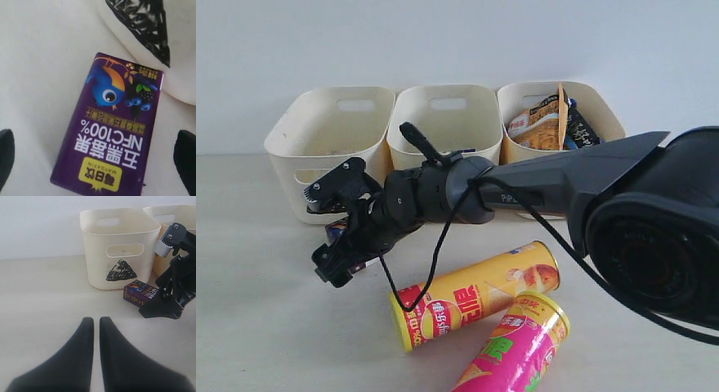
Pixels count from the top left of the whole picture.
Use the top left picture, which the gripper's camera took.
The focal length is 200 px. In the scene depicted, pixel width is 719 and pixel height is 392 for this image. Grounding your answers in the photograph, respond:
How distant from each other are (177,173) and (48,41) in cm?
14.4

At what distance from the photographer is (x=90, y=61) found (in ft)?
0.56

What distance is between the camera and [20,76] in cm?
16.2

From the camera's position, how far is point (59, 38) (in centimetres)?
17.6

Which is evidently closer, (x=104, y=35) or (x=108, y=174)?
(x=108, y=174)

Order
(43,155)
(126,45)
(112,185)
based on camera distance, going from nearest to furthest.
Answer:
1. (112,185)
2. (43,155)
3. (126,45)

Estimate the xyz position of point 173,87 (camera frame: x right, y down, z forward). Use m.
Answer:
(0.056, -0.007, 0.149)

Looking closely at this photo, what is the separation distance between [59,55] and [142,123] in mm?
92

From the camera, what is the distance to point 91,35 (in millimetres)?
178

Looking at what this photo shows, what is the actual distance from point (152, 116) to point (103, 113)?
30mm

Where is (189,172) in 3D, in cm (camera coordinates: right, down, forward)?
(4.7, 3.8, 10.6)

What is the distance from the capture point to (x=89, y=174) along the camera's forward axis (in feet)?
0.36

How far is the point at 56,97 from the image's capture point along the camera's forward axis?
0.16 meters

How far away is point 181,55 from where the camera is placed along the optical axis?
11.9cm

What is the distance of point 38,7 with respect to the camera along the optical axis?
0.610 ft

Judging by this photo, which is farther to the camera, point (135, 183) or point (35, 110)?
point (35, 110)
